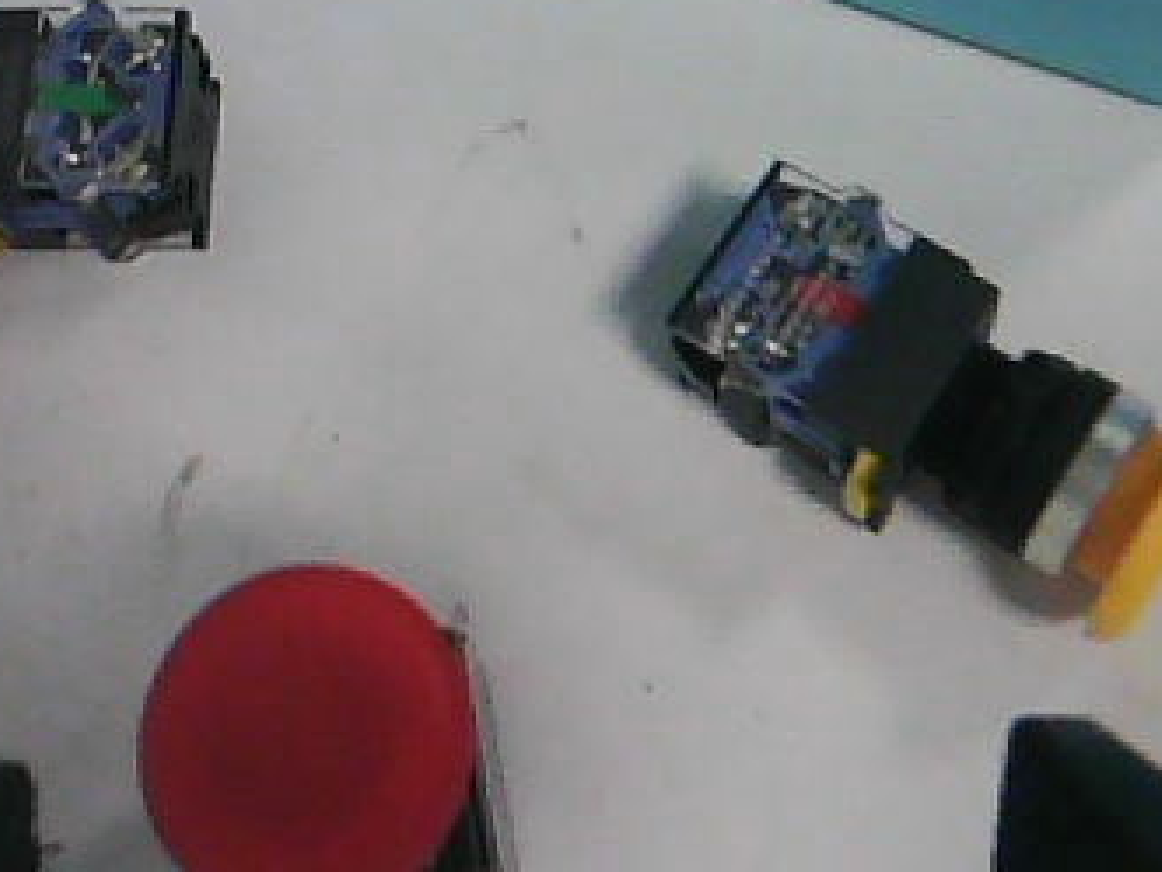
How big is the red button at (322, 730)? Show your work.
True size ≈ 3.9 cm
Edges: (185, 868), (432, 620)
Apparent size = sqrt((432 - 185)^2 + (868 - 620)^2) = 350 px
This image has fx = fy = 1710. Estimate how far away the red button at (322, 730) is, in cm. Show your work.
Distance = focal length * true size / apparent size = 1710 * 3.9 / 350 = 19.1 cm
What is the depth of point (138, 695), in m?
0.28
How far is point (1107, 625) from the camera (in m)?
0.24
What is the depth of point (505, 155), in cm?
30.4
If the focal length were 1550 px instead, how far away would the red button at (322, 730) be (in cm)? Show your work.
Distance = focal length * true size / apparent size = 1550 * 3.9 / 350 = 17.3 cm
